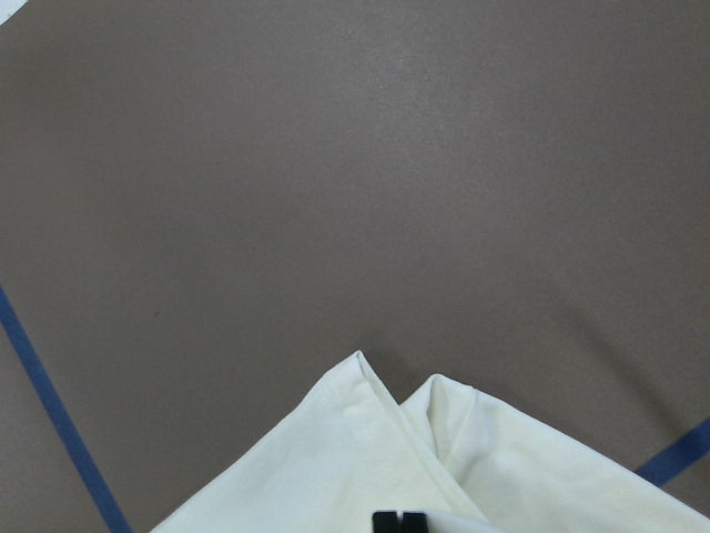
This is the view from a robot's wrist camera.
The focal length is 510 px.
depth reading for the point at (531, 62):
0.241 m.
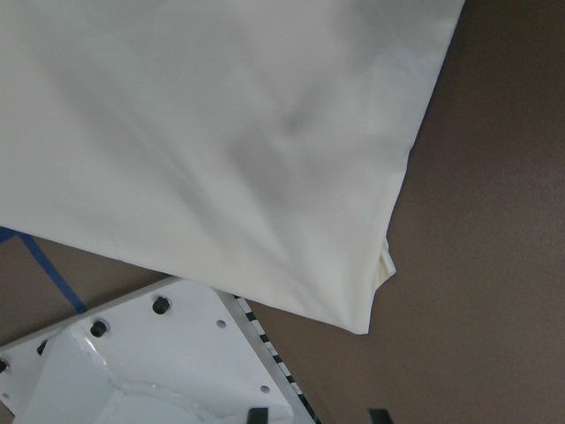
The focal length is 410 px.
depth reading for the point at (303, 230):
0.237 m.
